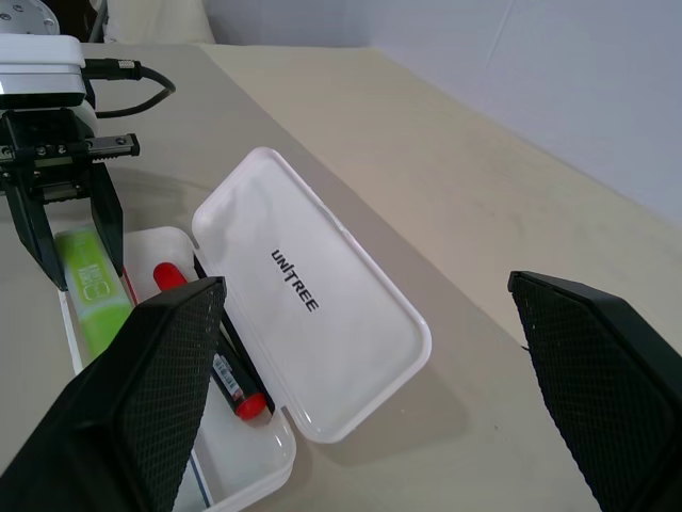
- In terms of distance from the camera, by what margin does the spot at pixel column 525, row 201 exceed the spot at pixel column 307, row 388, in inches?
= 10.4
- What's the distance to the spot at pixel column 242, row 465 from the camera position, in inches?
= 8.6
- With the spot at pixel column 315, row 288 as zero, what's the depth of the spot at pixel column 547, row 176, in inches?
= 12.3
